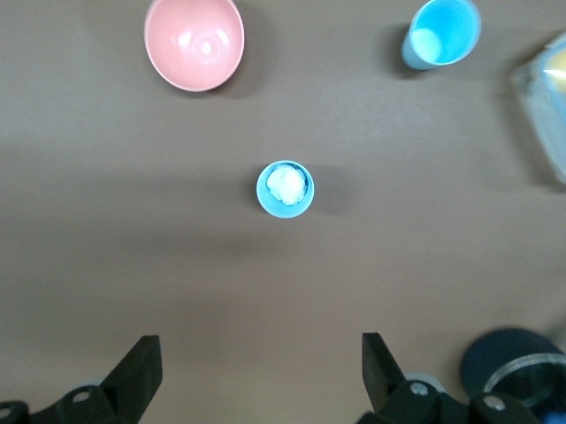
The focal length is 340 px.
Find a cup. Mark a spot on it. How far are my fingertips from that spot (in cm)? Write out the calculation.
Where the fingertips would meet: pixel (262, 337), depth: about 16.4 cm
Cup: pixel (445, 28), depth: about 44.6 cm
Ahead = object depth - fingertip depth = 44.6 - 16.4 = 28.2 cm
Right of the fingertips: about 22.1 cm
Down from the fingertips: about -30.3 cm
Straight-line distance = sqrt(ahead^2 + right^2 + down^2) = sqrt(28.2^2 + 22.1^2 + (-30.3)^2) = 46.9 cm
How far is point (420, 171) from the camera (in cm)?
50.7
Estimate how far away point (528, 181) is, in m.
0.497
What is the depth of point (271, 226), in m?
0.543
